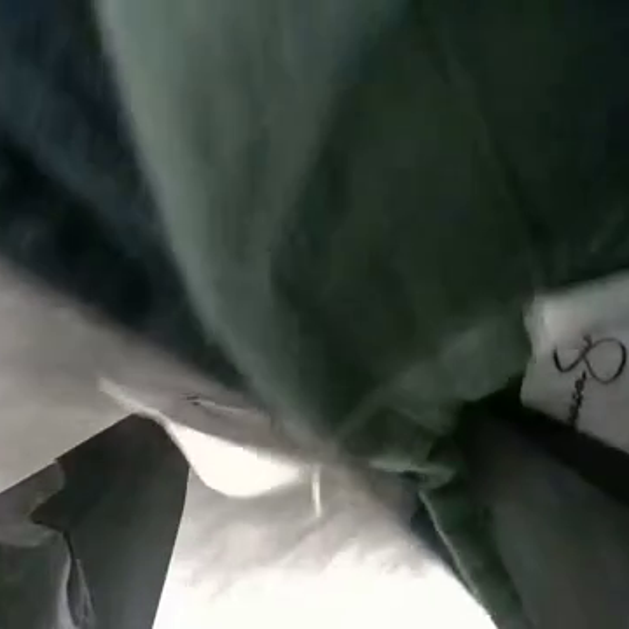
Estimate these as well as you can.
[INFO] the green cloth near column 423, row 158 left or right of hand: right
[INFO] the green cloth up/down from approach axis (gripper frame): up: 4.9 cm
